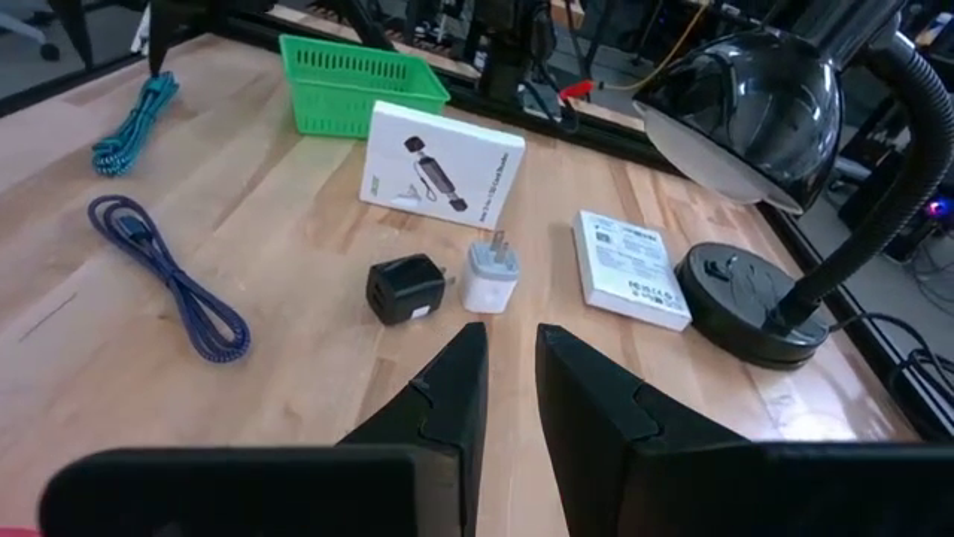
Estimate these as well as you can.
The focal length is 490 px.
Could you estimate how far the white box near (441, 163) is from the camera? 37.6 cm.
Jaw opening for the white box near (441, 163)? 11.4 cm.
